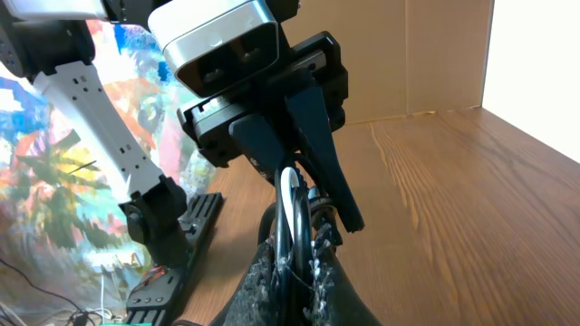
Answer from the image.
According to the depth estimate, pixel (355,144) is 0.816 m from the camera.
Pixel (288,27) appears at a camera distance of 0.839 m.
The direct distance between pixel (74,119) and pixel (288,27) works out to 0.632 m.
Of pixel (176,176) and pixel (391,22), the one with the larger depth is pixel (176,176).
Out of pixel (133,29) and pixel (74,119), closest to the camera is pixel (74,119).
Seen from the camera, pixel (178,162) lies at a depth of 1.069 m.
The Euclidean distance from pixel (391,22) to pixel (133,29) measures 0.742 m.
